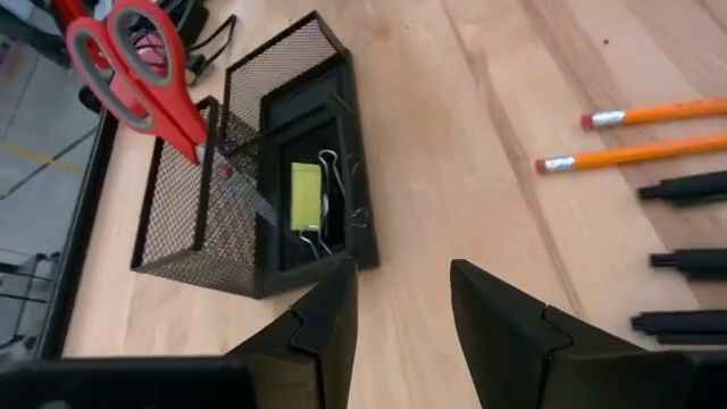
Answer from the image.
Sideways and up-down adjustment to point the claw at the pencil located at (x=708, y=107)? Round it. Right 6 in / up 2 in.
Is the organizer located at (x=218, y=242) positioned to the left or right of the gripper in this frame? Left.
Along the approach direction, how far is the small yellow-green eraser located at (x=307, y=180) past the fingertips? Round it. Approximately 6 in.
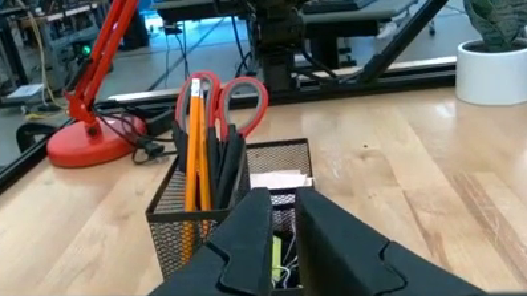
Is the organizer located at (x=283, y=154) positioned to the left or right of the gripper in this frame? Right.
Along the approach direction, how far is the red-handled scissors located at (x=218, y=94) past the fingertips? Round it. Approximately 9 in.
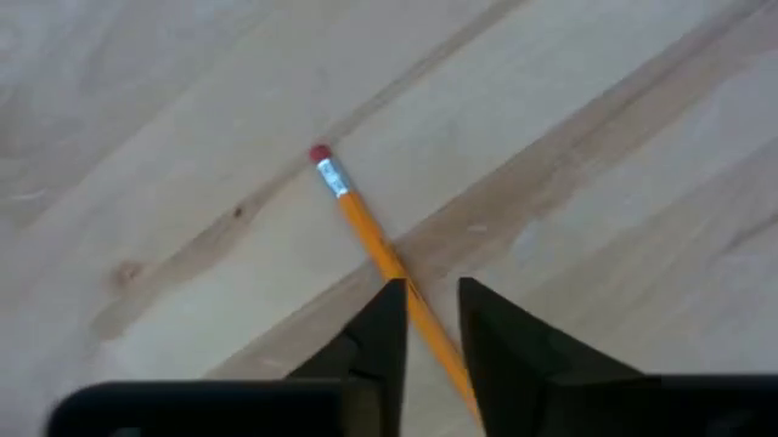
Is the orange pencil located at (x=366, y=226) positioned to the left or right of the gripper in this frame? Left.
